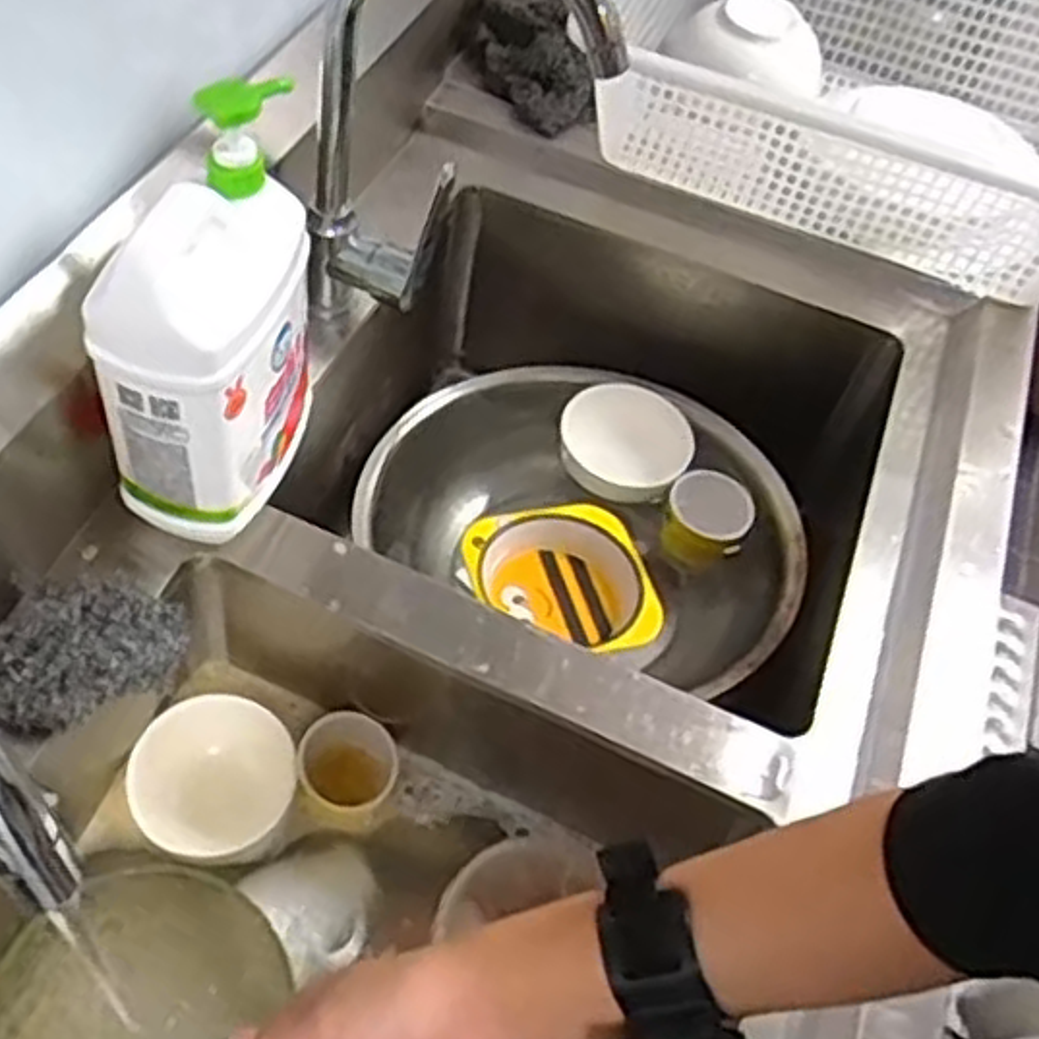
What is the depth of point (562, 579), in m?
0.86
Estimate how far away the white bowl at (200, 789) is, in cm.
76.6
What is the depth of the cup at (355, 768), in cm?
78.4
